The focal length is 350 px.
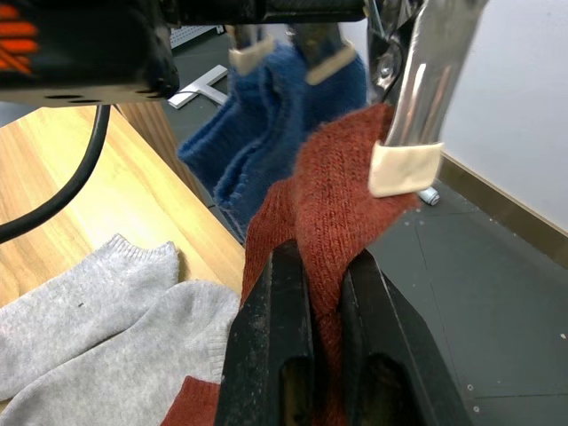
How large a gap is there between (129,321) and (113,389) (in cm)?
4.7

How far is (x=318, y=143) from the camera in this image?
79mm

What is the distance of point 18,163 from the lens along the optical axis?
0.38m

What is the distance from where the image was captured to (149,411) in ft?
0.76

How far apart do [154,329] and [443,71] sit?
0.26 metres

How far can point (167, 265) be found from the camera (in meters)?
0.29

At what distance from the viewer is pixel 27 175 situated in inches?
14.61

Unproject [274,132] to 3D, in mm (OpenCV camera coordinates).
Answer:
(-4, -33, 149)

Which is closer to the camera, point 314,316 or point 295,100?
point 314,316

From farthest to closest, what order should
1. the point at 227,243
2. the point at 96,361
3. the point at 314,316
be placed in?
the point at 227,243 > the point at 96,361 > the point at 314,316

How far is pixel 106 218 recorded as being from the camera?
0.33m

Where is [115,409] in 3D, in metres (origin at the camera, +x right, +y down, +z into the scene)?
(-0.113, 0.134, 0.231)

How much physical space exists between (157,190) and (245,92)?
0.22 meters

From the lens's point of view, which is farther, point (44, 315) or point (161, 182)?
point (161, 182)

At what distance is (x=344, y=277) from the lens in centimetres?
6.9

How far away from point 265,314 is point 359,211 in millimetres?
28

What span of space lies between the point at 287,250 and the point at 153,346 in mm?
221

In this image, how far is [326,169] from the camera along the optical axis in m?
0.07

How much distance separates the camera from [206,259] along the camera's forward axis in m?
0.29

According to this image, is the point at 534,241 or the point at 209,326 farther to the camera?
the point at 534,241

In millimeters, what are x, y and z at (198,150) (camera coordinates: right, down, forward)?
(-40, -28, 161)

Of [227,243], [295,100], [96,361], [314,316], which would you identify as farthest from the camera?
[227,243]
